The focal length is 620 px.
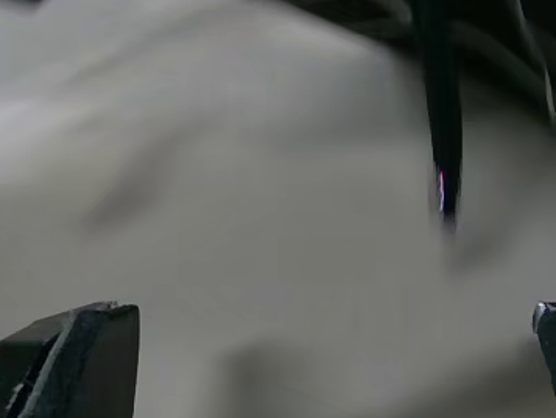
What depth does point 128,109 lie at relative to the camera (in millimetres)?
210

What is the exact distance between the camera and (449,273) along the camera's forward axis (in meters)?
0.14

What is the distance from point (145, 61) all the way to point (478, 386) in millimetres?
162

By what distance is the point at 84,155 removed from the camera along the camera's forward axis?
0.20 meters

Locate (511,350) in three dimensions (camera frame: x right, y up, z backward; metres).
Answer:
(0.046, -0.028, -0.119)

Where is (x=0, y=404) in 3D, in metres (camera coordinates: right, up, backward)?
(-0.029, -0.020, -0.062)

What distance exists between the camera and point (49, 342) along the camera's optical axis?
0.07 m

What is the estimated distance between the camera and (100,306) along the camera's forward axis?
5.54 inches

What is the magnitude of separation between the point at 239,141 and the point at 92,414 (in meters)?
0.12

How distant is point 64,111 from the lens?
0.22 meters

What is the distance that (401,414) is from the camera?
120 millimetres

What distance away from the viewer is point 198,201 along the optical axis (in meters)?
0.17

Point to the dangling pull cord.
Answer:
[438,119]

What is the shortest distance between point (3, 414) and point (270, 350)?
82 mm
